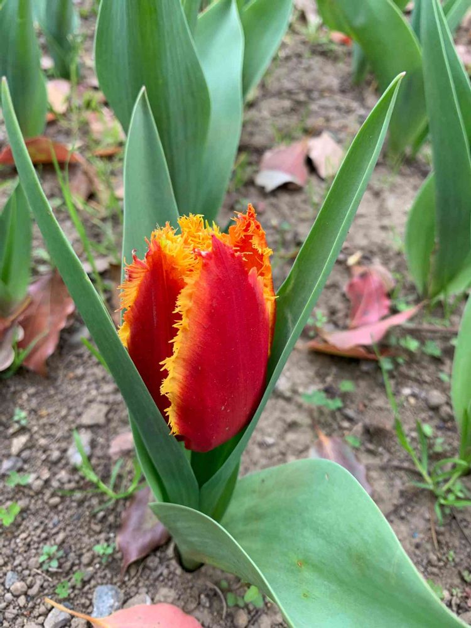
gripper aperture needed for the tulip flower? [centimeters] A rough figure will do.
4

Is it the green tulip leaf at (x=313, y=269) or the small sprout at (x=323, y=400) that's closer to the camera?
green tulip leaf

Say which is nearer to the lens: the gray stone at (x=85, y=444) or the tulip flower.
tulip flower

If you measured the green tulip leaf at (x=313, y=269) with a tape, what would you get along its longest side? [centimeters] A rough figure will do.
13

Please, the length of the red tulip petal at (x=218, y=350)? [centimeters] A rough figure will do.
5

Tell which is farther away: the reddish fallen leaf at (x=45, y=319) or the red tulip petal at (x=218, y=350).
reddish fallen leaf

